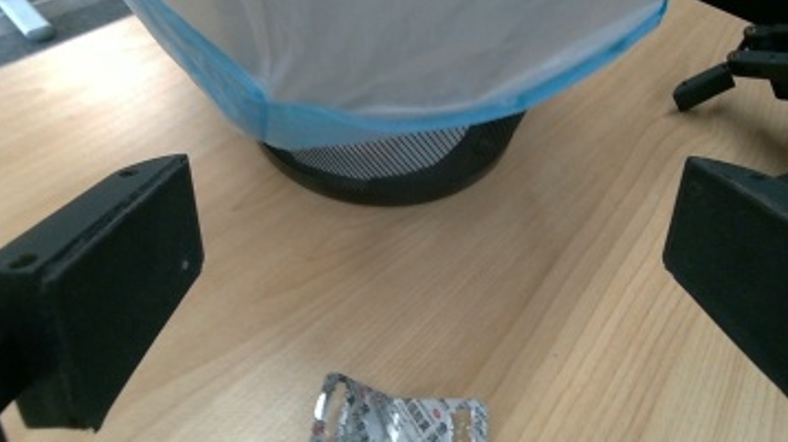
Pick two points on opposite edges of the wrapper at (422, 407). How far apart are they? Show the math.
True size ≈ 7.0 cm
Edge pixels: (315, 407), (485, 407)
Size in the image = 485 - 315 = 170 px
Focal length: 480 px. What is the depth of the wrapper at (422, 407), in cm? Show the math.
Depth = focal length * true size / size in the image = 480 * 7.0 / 170 = 19.8 cm
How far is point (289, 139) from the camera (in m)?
0.181
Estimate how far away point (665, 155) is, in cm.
34.0
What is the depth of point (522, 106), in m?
0.206
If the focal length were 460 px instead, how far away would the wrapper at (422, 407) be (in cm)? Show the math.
Depth = focal length * true size / size in the image = 460 * 7.0 / 170 = 18.9 cm
